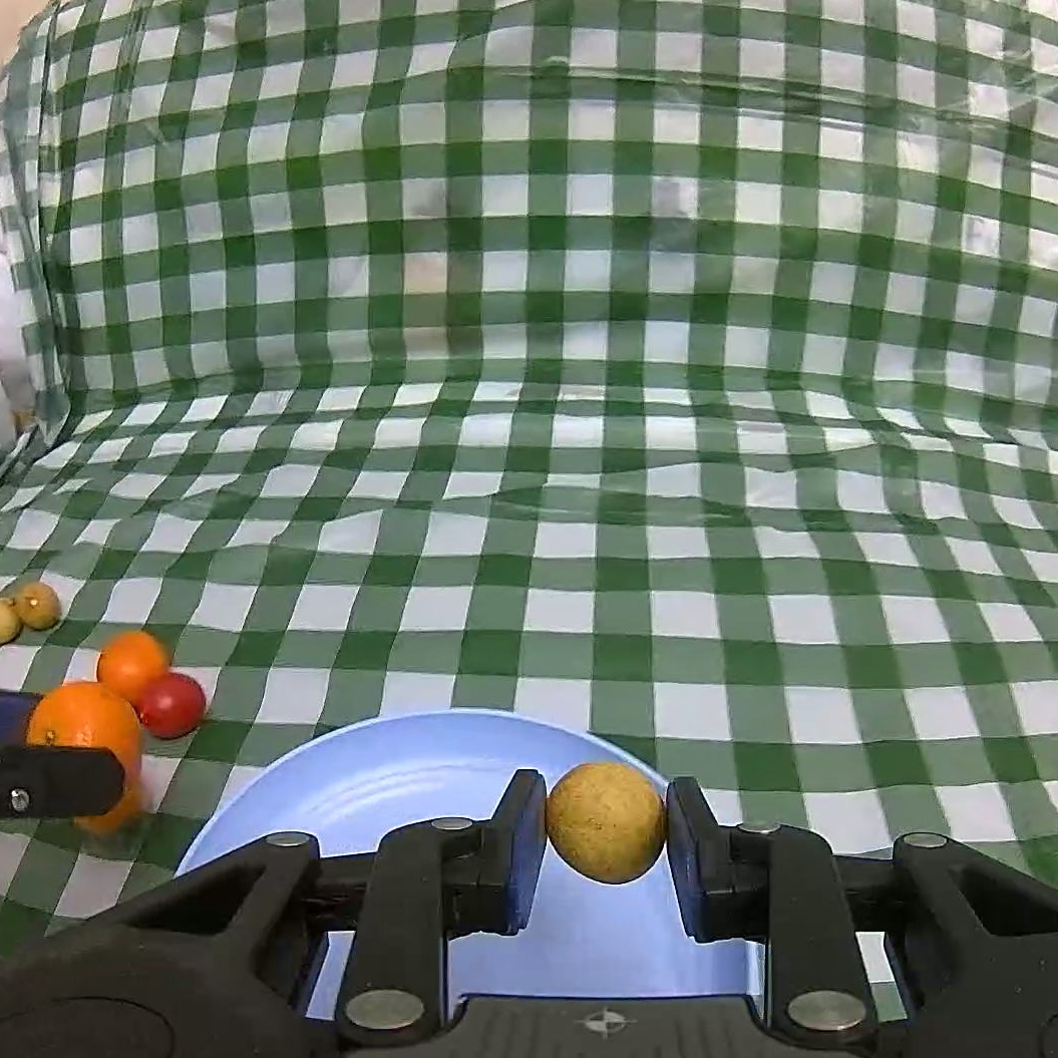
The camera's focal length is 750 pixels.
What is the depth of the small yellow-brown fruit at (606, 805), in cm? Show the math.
True size: about 2.2 cm
Edge pixels: (606, 762), (606, 884)
Size in pixels = 884 - 762 = 122 px
Distance = focal length * true size / size in pixels = 750 * 2.2 / 122 = 13.5 cm
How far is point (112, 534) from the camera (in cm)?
39.2
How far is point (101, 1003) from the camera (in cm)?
4.9
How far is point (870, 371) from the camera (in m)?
0.544
